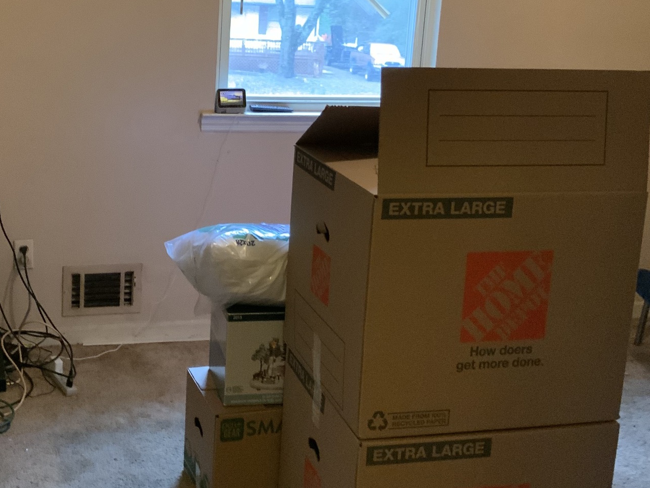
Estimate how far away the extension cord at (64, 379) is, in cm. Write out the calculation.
Opposite edges: (54, 358), (72, 394)
Real span ≈ 14.1 cm
Span in the image = √((72 − 54)² + (394 − 358)²) = 40 px
Focal length ≈ 980 px
Depth = focal length × real span ÷ span in the image = 980 × 14.1 ÷ 40 = 345.4 cm
